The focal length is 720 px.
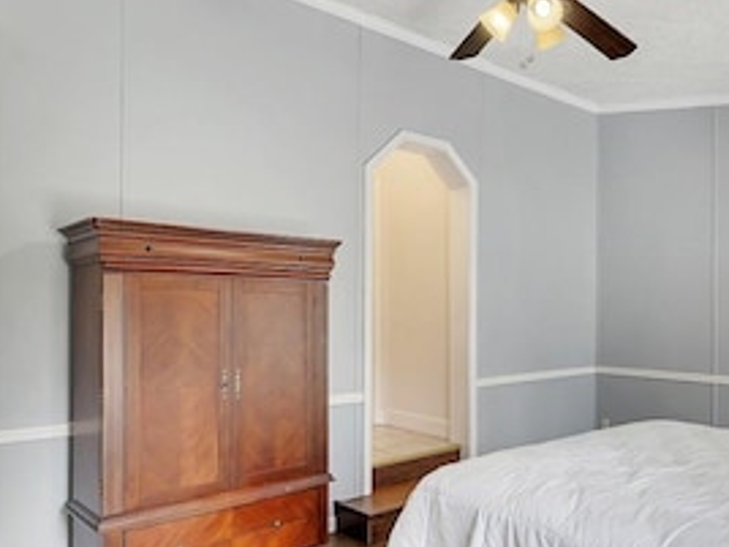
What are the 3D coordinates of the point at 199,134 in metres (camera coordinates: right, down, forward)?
(-0.68, -0.63, 3.60)

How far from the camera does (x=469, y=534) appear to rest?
222 centimetres

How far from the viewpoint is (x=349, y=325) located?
403cm

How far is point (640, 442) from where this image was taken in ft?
8.97

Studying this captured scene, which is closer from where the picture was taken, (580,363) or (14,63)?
(14,63)

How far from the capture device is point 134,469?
2985 millimetres

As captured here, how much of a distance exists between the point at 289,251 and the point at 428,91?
1642 millimetres

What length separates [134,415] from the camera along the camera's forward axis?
2995 mm

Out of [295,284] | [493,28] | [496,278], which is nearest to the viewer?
[493,28]

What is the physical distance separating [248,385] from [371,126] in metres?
1.66

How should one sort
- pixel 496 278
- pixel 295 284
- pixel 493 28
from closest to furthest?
pixel 493 28 < pixel 295 284 < pixel 496 278

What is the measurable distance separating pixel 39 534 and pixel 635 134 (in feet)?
14.4

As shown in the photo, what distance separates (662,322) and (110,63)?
384 centimetres

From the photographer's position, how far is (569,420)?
5.28m

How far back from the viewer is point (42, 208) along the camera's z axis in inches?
127

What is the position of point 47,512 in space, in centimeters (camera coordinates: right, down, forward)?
(-117, 94, 320)

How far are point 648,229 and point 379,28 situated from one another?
8.17 ft

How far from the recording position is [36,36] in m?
3.23

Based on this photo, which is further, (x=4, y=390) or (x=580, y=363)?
(x=580, y=363)

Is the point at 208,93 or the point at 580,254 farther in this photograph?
the point at 580,254

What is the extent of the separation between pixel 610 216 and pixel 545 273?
2.63 feet

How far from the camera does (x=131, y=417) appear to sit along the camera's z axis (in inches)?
118

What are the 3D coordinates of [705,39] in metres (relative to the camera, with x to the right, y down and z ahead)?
(1.95, -1.34, 3.79)
